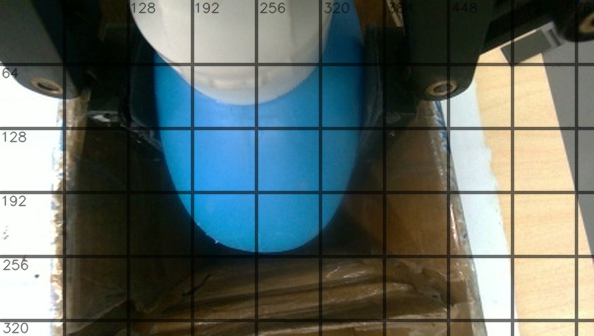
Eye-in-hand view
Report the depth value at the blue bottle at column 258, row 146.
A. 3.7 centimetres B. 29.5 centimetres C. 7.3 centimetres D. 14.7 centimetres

C

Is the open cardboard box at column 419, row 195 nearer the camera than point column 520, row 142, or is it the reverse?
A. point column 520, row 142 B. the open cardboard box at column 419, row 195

B

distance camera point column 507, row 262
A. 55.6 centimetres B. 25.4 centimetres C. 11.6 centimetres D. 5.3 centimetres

B

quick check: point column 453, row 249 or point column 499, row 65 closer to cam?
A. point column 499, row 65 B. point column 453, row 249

B

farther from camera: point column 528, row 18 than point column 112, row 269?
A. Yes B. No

B

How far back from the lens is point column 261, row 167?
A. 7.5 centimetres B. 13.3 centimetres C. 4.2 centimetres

A

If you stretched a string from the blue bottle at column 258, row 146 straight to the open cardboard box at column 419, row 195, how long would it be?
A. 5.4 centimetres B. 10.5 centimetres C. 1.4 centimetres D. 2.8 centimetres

A

